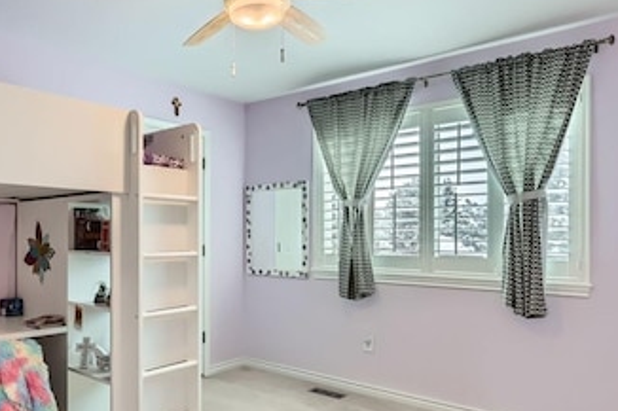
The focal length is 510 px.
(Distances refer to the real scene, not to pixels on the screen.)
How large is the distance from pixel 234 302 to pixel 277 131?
1.64m

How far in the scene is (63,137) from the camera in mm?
2205

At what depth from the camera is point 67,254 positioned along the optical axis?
264 centimetres

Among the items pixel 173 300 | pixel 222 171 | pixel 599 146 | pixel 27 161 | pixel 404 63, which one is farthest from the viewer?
pixel 222 171

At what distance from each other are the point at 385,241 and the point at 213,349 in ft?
5.96

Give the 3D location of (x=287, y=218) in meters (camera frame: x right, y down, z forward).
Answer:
(-0.23, 0.13, 4.67)

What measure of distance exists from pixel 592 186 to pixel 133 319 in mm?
2746

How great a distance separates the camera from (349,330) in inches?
166

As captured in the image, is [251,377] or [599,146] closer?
[599,146]

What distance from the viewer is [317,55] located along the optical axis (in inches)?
147

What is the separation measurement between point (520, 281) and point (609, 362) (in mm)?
643

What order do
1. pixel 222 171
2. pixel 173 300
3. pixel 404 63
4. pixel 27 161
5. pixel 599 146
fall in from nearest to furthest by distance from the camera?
pixel 27 161 < pixel 173 300 < pixel 599 146 < pixel 404 63 < pixel 222 171

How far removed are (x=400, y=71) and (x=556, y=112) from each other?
115cm

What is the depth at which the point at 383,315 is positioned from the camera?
4.05 metres

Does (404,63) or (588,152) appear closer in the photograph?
(588,152)

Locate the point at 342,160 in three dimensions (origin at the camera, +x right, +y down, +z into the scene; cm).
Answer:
(22, -35, 424)

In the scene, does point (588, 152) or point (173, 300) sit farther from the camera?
point (588, 152)

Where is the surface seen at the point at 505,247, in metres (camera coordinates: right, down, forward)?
(1.20, 0.28, 3.50)

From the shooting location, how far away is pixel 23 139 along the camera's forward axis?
206 cm

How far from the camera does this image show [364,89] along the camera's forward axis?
162 inches

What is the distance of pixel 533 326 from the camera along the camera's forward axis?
348cm

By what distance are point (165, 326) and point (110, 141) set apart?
3.34 feet

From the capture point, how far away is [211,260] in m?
4.52
